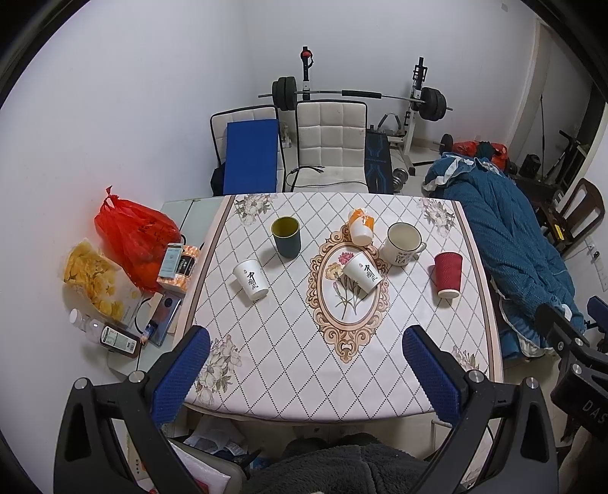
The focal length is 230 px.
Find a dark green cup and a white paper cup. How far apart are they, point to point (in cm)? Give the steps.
Dark green cup: pixel (286, 236), depth ≈ 56.6 cm
White paper cup: pixel (251, 280), depth ≈ 54.8 cm
Offset in the image plane ≈ 13.4 cm
Depth offset = 56.6 − 54.8 = 1.8 cm
Total distance = √(offset in the image plane² + depth offset²) = √(13.4² + 1.8²) = 13.5 cm
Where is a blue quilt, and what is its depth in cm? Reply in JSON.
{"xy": [505, 236], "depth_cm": 101.5}
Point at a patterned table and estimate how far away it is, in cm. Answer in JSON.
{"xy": [289, 365], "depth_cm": 48.8}
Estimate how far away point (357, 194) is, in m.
0.769
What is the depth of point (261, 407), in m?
0.433
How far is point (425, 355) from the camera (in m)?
0.086
